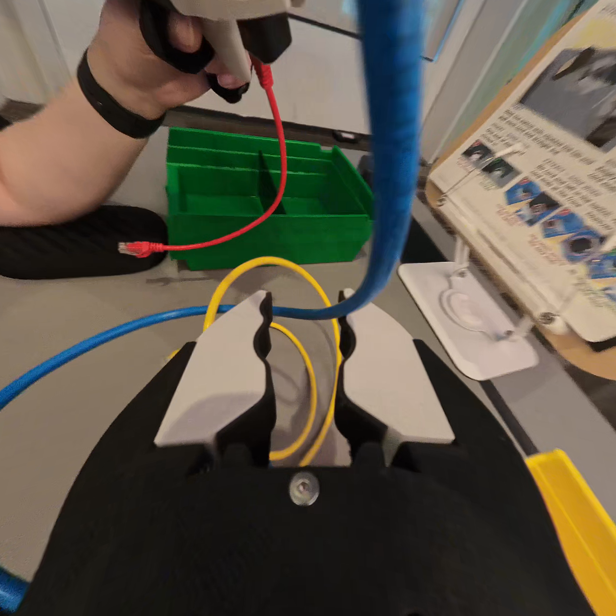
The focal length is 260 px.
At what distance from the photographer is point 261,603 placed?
0.123 ft

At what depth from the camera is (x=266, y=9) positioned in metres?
0.106

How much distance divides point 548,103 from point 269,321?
0.397 meters

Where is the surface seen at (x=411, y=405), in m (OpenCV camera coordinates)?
(0.028, 0.027, 0.070)

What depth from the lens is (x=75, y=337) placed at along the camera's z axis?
0.901ft

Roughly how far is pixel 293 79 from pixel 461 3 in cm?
159.9

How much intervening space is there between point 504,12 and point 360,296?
11.918 feet

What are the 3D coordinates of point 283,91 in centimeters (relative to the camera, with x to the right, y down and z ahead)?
(-23.1, -201.3, 240.0)

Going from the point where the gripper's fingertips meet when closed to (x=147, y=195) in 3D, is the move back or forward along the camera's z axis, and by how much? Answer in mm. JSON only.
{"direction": "forward", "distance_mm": 286}

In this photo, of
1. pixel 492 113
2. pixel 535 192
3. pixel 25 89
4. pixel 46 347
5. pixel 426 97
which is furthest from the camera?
pixel 426 97

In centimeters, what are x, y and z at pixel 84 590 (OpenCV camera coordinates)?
(-3.4, 4.2, 3.9)

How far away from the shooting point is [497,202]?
30.9 centimetres

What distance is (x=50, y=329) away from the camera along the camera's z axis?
27.3 centimetres

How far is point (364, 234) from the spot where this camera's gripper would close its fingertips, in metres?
0.285

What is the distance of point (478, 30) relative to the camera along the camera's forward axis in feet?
7.751

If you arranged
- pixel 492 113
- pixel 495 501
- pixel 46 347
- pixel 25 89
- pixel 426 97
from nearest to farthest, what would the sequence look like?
pixel 495 501 < pixel 46 347 < pixel 492 113 < pixel 25 89 < pixel 426 97

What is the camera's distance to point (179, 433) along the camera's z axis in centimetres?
6.4

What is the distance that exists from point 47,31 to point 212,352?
2965mm

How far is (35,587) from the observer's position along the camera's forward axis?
4.2cm

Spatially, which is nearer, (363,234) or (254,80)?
(363,234)

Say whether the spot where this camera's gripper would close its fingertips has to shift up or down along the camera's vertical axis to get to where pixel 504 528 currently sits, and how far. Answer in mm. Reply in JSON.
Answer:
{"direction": "down", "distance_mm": 48}

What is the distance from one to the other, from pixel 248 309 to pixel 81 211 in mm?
333

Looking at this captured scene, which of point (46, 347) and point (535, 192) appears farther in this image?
point (535, 192)

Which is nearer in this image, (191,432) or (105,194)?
(191,432)

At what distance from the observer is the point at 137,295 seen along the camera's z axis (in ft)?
1.049

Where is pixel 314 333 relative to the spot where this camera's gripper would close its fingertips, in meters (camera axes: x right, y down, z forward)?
(0.010, 0.041, 0.203)

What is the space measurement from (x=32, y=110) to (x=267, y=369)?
2917 mm
